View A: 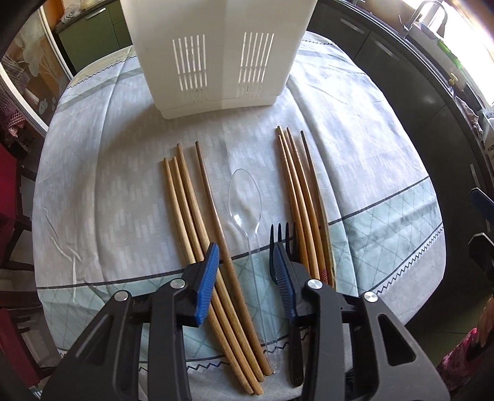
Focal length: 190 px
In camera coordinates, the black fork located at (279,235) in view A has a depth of 6.3 inches.
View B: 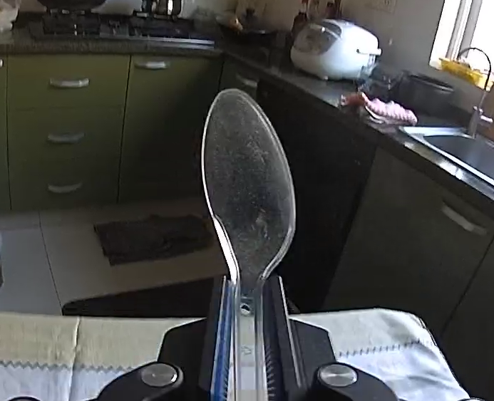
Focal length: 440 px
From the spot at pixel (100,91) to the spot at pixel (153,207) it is 24.6 inches.
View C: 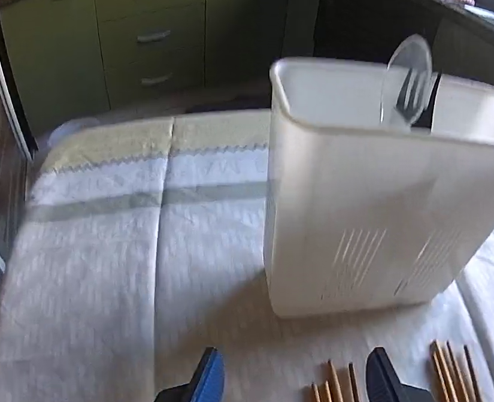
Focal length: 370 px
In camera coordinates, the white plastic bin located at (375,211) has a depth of 6.6 inches.
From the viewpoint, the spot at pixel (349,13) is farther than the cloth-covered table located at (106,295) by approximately 38.2 inches.
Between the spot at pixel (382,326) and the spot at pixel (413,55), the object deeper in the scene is the spot at pixel (382,326).
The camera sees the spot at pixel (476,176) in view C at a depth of 6.0 inches.
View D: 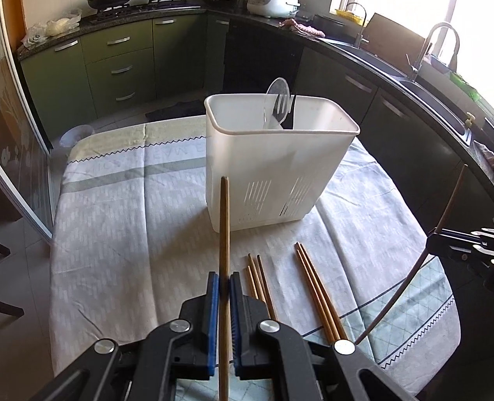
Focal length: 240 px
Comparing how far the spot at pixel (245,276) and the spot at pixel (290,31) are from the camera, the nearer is the spot at pixel (245,276).
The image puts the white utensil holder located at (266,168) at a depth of 8.6 inches.
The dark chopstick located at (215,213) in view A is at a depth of 6.2 inches.
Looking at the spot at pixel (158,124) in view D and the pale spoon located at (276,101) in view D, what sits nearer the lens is the pale spoon located at (276,101) in view D.
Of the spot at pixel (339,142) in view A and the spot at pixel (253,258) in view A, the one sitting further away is the spot at pixel (339,142) in view A.
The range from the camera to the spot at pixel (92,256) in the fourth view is 9.7 inches.
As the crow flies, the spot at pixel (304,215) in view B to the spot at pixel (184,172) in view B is 29.3 inches.
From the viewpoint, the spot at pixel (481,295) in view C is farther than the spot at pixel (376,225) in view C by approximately 3.2 inches.
